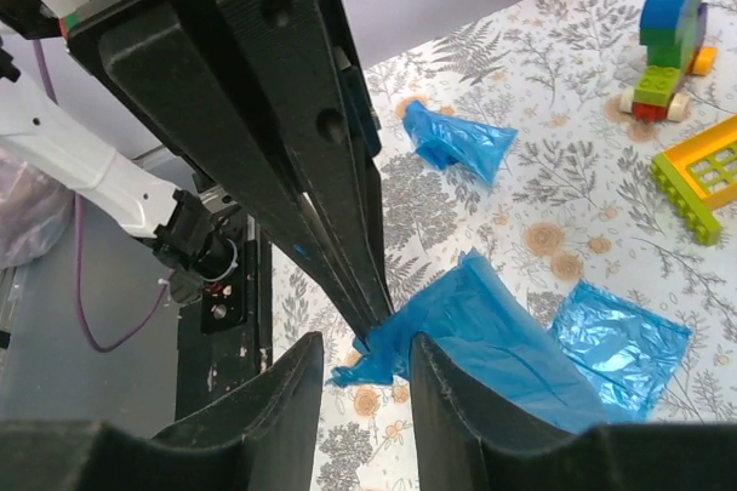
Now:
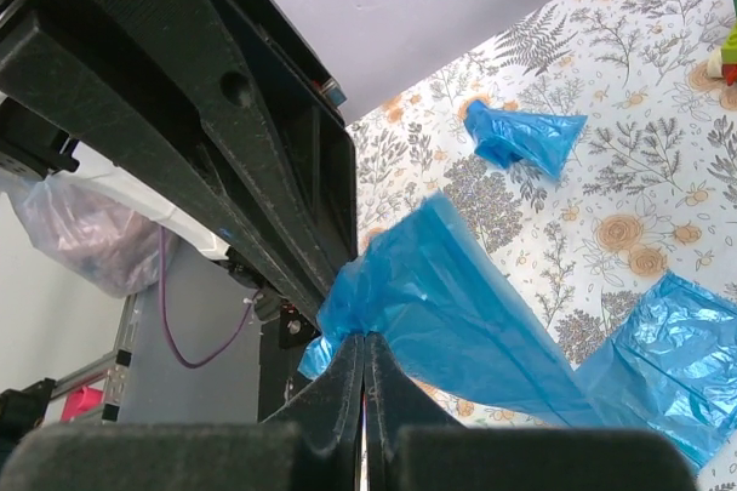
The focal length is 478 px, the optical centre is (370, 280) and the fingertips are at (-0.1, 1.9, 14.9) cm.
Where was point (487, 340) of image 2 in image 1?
[508, 356]
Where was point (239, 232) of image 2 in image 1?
[312, 250]
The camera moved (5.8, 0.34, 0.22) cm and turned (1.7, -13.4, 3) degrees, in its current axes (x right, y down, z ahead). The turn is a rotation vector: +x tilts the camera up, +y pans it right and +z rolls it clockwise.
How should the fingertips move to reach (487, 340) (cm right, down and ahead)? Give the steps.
In image 1: (508, 356)
Lens distortion: small
Corrected for the turn = (508, 356) rotated by (-1.7, 13.4, -3) degrees = (646, 368)
Disparity in x = 646 - 487 = 159 px
Pixels from centre = 646 - 370 = 276 px
Depth = (focal length * move right - pixels from centre * move ahead) / disparity = (478 * 5.8 - 276 * 0.22) / 159 = (2772.4 - 60.72) / 159 = 2711.68 / 159 = 17.1 cm
Right of the camera = (x - centre x) * depth / focal length = (487 - 370) * 17.1 / 478 = 4.2 cm
Down from the camera = (y - centre y) * depth / focal length = (340 - 280) * 17.1 / 478 = 2.1 cm
From the fingertips = (right, down, depth) - fingertips = (4.2, 2.1, 17.1) - (-0.1, 1.9, 14.9) = (4.3, 0.2, 2.2) cm
Between the fingers? maybe
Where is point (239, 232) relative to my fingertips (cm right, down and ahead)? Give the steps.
In image 1: (312, 250)
Lens distortion: small
Corrected for the turn = (312, 250) rotated by (-1.7, 13.4, -3) degrees = (423, 264)
Disparity in x = 423 - 239 = 184 px
Pixels from centre = 423 - 370 = 53 px
Depth = (focal length * move right - pixels from centre * move ahead) / disparity = (478 * 5.8 - 53 * 0.22) / 184 = (2772.4 - 11.66) / 184 = 2760.74 / 184 = 15.0 cm
Right of the camera = (x - centre x) * depth / focal length = (239 - 370) * 15.0 / 478 = -4.1 cm
Down from the camera = (y - centre y) * depth / focal length = (232 - 280) * 15.0 / 478 = -1.5 cm
From the fingertips = (right, down, depth) - fingertips = (-4.1, -1.5, 15.0) - (-0.1, 1.9, 14.9) = (-4.0, -3.4, 0.1) cm
Between the fingers? no
